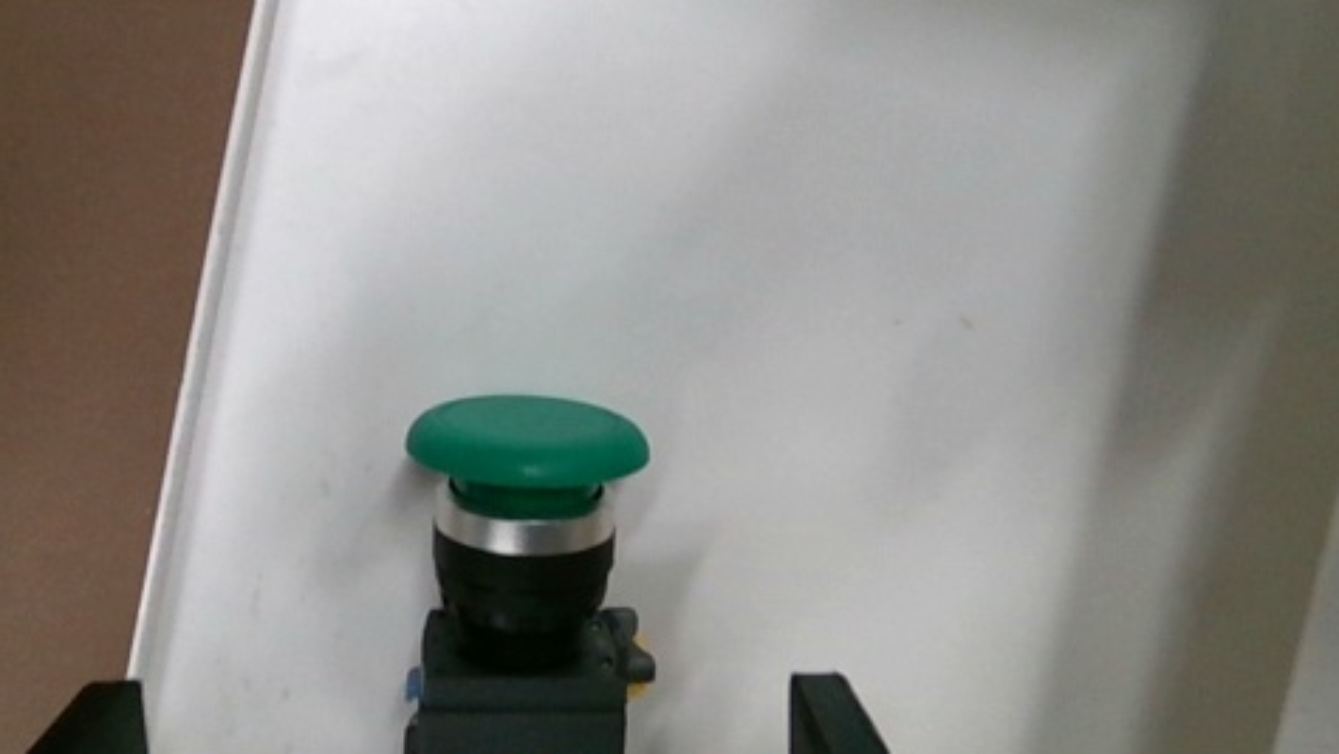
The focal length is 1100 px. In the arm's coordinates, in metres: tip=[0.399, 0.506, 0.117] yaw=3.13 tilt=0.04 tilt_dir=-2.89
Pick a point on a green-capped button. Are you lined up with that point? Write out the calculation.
Green-capped button: at (526, 636)
Spot straight below the gripper: (468, 688)
Error right in the image ≈ 0.009 m
Error up in the image ≈ 0.008 m
Image right, in the arm's axes = (cos(yaw), sin(yaw)) = (cos(3.13), sin(3.13)) = (-1.000, 0.012)
Image up, in the arm's axes = (-sin(yaw), cos(yaw)) = (-0.012, -1.000)
Move = error right · image right + error up · image up = 0.009 · (-1.000, 0.012) + 0.008 · (-0.012, -1.000) = (-0.009, -0.008) m
New position = tip + move = (0.399, 0.506) + (-0.009, -0.008) = (0.390, 0.498) m
Distance to move = √((-0.009)² + (-0.008)²) = 0.012 m
Lined up (within 0.02 m)? 0.012 < 0.02, so yes
